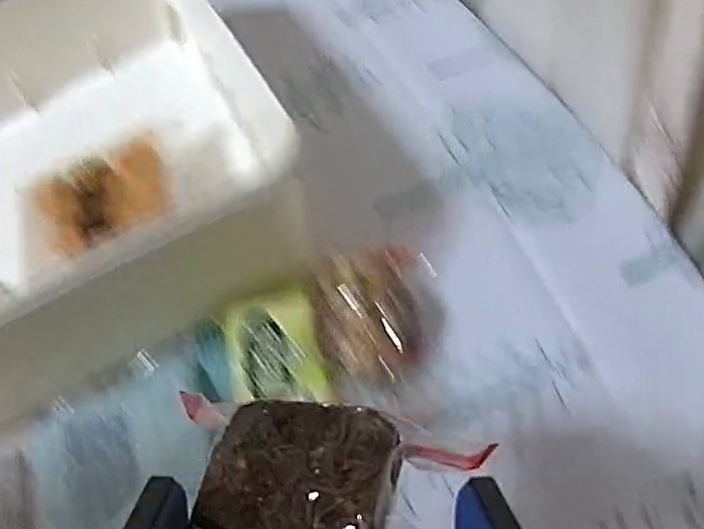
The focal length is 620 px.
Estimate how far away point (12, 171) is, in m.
0.36
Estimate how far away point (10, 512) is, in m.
0.22
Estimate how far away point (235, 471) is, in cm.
11.7
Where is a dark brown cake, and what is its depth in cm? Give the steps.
Location: (310, 493)
Edges: (199, 487), (391, 498)
Span in the image = √((391 - 199)² + (498 - 487)²) = 192 px
Actual span ≈ 3.7 cm
Distance from the camera = focal length · actual span / span in the image = 620 · 3.7 / 192 = 11.9 cm
